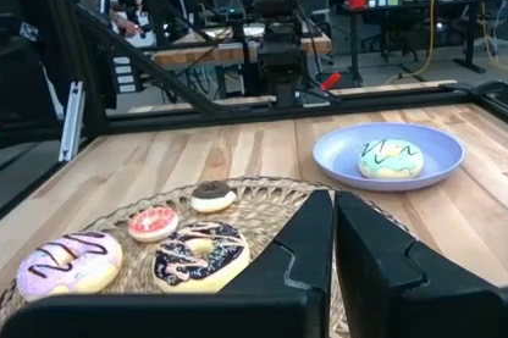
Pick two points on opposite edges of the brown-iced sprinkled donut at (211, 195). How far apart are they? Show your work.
Actual size ≈ 4.8 cm
Edge pixels: (192, 197), (235, 197)
Size in the image = 235 − 192 = 43 px
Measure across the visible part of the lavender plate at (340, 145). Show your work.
Actual size ≈ 18.9 cm
Edge pixels: (314, 157), (463, 157)
Size in the image = 463 − 314 = 149 px
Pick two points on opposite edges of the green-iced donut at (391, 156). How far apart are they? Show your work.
Actual size ≈ 7.8 cm
Edge pixels: (359, 159), (423, 159)
Size in the image = 423 − 359 = 64 px
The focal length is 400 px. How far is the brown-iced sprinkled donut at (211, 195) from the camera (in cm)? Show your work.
Distance = focal length × actual size / size in the image = 400 × 4.8 / 43 = 44.7 cm
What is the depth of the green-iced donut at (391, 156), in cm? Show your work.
Distance = focal length × actual size / size in the image = 400 × 7.8 / 64 = 48.8 cm
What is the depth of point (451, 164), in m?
0.495
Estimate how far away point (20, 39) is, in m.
0.806
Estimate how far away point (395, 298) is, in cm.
6.1
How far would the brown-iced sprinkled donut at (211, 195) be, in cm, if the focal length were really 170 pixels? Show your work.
Distance = focal length × actual size / size in the image = 170 × 4.8 / 43 = 19.0 cm
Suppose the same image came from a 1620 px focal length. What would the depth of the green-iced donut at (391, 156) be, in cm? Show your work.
Distance = focal length × actual size / size in the image = 1620 × 7.8 / 64 = 197.4 cm
